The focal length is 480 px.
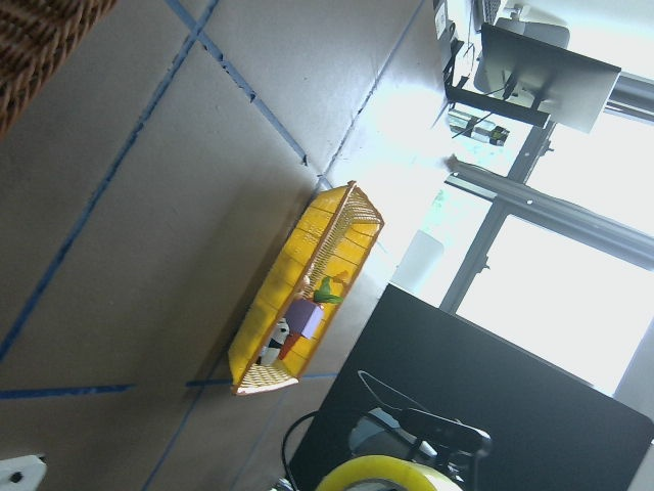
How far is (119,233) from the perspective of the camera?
1.599ft

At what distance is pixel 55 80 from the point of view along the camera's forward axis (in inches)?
14.39

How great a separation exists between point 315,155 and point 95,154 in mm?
399

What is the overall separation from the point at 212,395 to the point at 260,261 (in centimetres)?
25.9

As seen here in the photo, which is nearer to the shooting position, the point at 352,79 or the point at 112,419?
the point at 112,419

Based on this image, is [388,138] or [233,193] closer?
[233,193]

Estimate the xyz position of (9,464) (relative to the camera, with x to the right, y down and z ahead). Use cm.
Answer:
(-33.0, 22.5, 49.0)

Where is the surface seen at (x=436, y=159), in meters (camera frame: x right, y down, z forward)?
(0.323, -0.264, 1.406)

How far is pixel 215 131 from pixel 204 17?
12.3cm

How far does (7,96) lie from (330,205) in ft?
1.773

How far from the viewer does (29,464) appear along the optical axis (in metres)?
0.512

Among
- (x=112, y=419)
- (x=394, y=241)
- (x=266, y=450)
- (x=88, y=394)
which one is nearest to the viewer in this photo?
(x=88, y=394)

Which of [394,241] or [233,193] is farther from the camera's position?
[394,241]

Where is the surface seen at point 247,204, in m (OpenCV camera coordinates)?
(-0.112, -0.062, 0.667)

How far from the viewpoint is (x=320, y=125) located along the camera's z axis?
2.429 feet

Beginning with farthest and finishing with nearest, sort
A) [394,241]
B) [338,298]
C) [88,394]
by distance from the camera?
[394,241] > [338,298] > [88,394]

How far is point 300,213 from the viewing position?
81.5cm

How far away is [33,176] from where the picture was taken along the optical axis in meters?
0.383

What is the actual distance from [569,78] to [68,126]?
113.7 centimetres

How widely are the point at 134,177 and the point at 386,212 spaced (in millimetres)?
823

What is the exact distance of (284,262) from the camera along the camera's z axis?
79.7cm

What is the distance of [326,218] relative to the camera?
0.778 meters

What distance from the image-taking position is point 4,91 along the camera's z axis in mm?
280
